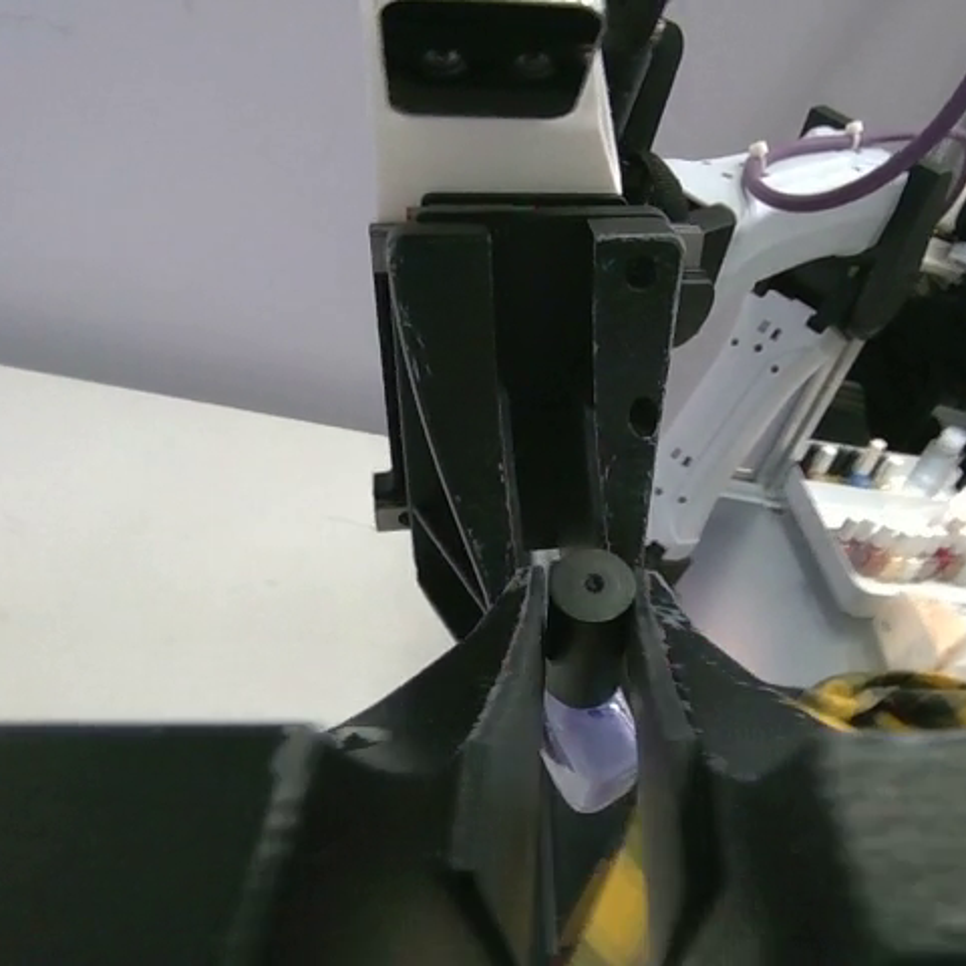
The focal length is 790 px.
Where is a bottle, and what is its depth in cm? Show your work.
Position in the image: (940, 457)
Edge pixels: (918, 495), (958, 430)
Size in the image = √((958 - 918)² + (495 - 430)²) = 76 px
Actual size ≈ 9.0 cm
Distance from the camera = focal length · actual size / size in the image = 790 · 9.0 / 76 = 93.6 cm
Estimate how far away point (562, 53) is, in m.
0.15
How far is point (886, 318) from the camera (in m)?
0.51
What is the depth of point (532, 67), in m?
0.15
